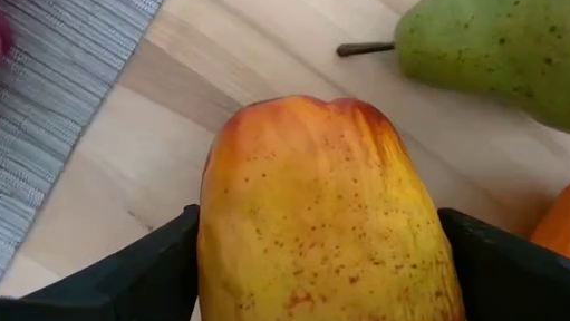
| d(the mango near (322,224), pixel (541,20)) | 7.5cm |
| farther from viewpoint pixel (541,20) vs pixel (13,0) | pixel (13,0) |
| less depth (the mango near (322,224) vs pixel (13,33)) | the mango near (322,224) |
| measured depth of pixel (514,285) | 7.3cm |
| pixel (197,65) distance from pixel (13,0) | 6.8cm |
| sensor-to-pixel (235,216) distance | 8.1cm |
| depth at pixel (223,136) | 9.6cm |
